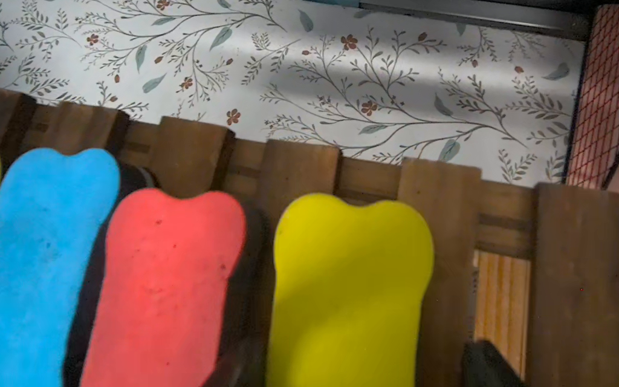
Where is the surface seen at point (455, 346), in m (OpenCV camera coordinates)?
(0.039, 0.037, 0.109)

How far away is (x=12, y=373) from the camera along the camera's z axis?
0.117 metres

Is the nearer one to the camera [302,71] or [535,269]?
[535,269]

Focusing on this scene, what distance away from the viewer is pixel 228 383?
3.43 inches

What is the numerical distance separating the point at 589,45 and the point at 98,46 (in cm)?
55.1

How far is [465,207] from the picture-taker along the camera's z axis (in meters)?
0.113

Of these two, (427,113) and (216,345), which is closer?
(216,345)

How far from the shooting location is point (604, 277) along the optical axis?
102 mm

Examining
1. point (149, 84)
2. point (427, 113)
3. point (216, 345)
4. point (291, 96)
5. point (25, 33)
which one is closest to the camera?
point (216, 345)

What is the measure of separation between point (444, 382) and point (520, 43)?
374mm

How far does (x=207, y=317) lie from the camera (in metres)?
0.106

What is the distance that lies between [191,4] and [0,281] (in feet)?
1.433

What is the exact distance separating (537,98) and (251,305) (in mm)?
360

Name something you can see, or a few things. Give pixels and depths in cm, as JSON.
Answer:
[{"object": "yellow eraser", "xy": [345, 307], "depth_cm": 9.4}]

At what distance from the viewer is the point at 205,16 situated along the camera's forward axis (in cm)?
48.0

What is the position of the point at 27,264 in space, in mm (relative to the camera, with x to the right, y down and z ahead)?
(-73, 16, 123)

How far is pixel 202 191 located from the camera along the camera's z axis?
0.445ft

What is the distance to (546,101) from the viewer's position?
36.1 cm
